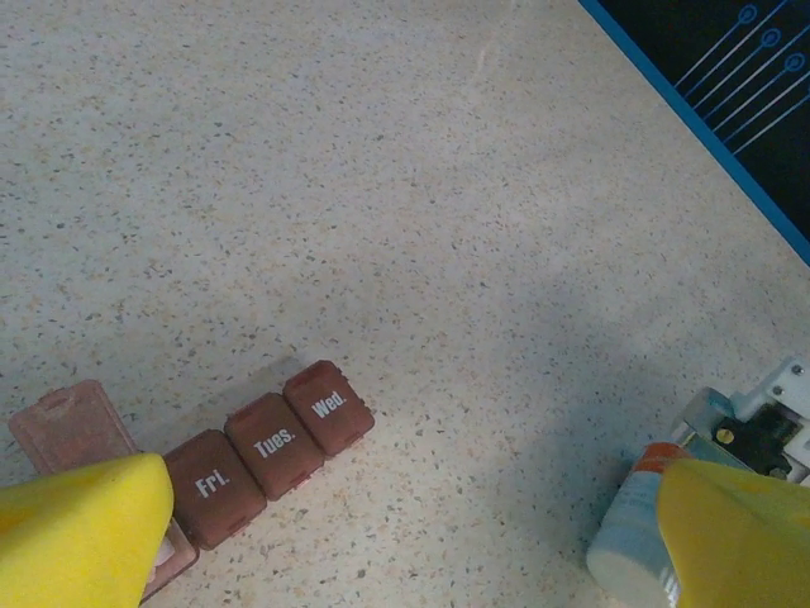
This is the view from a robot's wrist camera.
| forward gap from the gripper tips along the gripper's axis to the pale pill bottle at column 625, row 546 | 3.5 inches |
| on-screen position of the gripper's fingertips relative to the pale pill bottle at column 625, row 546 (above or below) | above |
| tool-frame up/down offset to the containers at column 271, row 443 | 2.8 inches down |
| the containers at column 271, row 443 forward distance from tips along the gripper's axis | 3.4 inches |
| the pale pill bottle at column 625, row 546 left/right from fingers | 4.0 inches to the right |
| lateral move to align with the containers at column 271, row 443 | 2.3 inches to the left |
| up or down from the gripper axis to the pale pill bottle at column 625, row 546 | down |
